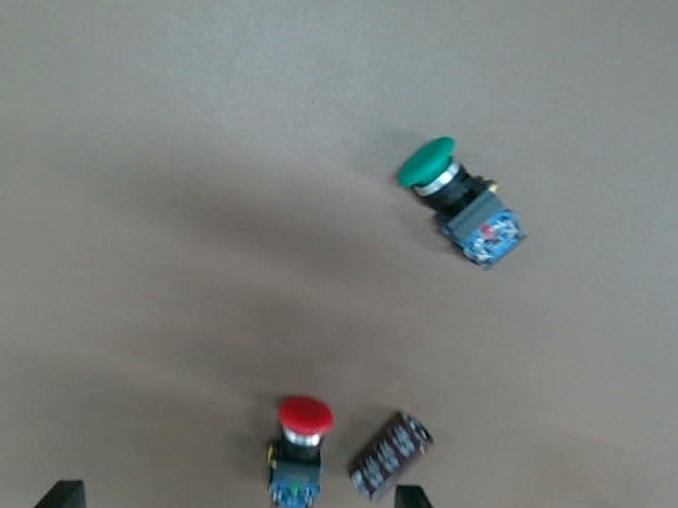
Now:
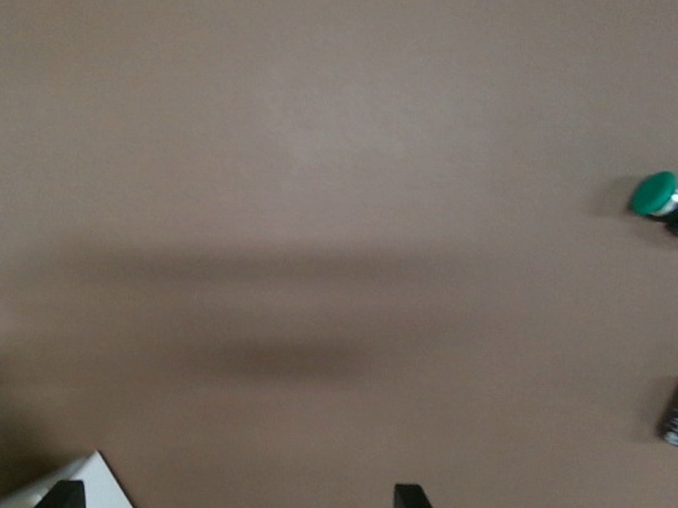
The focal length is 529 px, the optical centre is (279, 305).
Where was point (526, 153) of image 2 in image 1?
[287, 45]
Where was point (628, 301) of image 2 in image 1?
[362, 299]
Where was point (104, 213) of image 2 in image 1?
out of view
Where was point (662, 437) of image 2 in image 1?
[350, 475]
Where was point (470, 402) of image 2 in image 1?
[136, 367]
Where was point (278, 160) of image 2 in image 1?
out of view
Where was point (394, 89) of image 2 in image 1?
out of view
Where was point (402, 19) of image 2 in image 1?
out of view
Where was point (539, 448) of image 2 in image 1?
[210, 448]
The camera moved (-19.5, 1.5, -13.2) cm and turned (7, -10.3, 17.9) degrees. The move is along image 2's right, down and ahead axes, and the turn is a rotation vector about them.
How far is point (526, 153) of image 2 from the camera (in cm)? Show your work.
Same point in image 1: (287, 45)
Lens distortion: small
Corrected for the turn = (287, 45) rotated by (-7, 10.3, -17.9) degrees = (311, 114)
Parallax in x = 311 - 526 = -215 px
Pixels from centre = 311 - 279 = 32 px
Depth = (focal length × move right - pixels from centre × move ahead) / parallax = (529 × (-19.5) - 32 × (-13.2)) / (-215) = (-10315.5 - (-422.4)) / (-215) = -9893.1 / (-215) = 46.0 cm
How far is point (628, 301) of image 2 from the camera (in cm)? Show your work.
Same point in image 1: (362, 299)
Lens distortion: small
Corrected for the turn = (362, 299) rotated by (-7, 10.3, -17.9) degrees = (466, 322)
Parallax in x = 466 - 628 = -162 px
Pixels from centre = 466 - 279 = 187 px
Depth = (focal length × move right - pixels from centre × move ahead) / parallax = (529 × (-19.5) - 187 × (-13.2)) / (-162) = (-10315.5 - (-2468.4)) / (-162) = -7847.1 / (-162) = 48.4 cm
